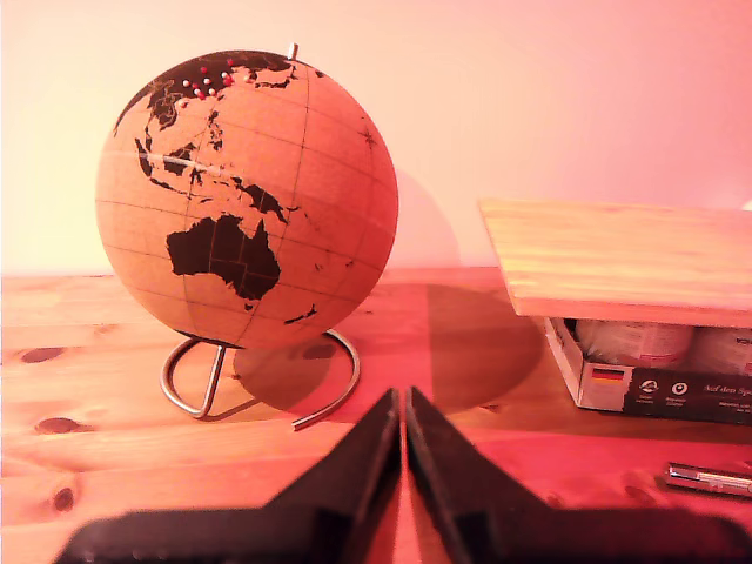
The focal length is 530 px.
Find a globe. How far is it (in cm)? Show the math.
Pixel: (247, 200)
Edges: (173, 68), (319, 333)
Span in pixels = √((319 − 173)² + (333 − 68)²) = 303 px
Real span ≈ 21.7 cm
Distance from the camera = focal length × real span ÷ span in pixels = 530 × 21.7 ÷ 303 = 38.0 cm
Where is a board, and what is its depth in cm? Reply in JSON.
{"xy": [616, 257], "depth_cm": 48.5}
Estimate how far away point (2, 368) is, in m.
0.53
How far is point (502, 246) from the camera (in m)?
0.50
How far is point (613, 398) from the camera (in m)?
0.50
